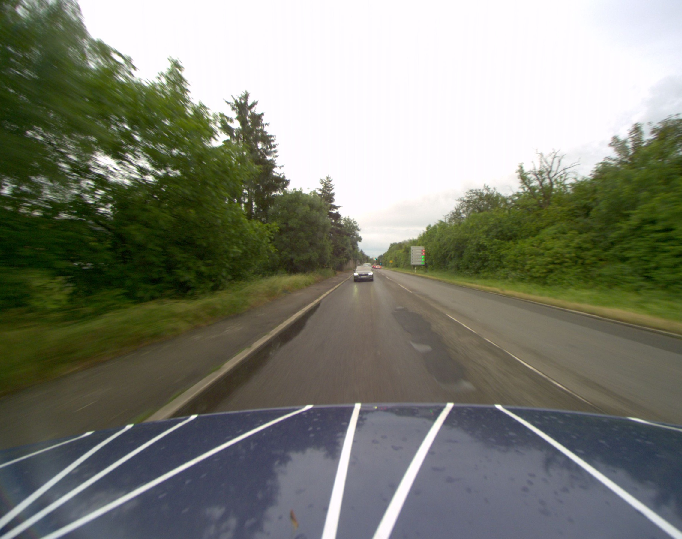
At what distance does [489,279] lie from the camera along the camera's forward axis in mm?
20763

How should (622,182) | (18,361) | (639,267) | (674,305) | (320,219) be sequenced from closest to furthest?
(18,361) → (674,305) → (639,267) → (622,182) → (320,219)

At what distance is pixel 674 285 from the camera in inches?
361

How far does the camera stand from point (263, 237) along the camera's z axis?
37.0 ft

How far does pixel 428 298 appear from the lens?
1156cm

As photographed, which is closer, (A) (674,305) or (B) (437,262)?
(A) (674,305)

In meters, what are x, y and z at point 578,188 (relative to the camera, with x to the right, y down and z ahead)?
(18.58, -6.37, 20.08)

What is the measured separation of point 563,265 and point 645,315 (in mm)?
7579

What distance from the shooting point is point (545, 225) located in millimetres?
18649

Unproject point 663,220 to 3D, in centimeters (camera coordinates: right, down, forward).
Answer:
(1266, -192, 984)

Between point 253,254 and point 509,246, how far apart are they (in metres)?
18.9

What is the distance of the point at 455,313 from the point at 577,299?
6.98m

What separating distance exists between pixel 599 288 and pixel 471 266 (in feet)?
53.8

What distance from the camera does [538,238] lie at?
1786 centimetres

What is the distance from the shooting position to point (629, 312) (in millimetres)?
8327

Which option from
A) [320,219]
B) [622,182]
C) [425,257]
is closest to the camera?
[622,182]

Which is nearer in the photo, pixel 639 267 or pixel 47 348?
pixel 47 348

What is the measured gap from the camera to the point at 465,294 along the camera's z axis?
13745 millimetres

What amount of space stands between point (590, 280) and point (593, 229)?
190 inches

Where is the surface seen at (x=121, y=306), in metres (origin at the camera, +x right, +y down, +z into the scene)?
(-5.52, 0.92, 7.30)

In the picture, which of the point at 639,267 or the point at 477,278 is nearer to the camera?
the point at 639,267

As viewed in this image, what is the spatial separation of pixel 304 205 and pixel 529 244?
55.2ft

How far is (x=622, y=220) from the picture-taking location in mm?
12796
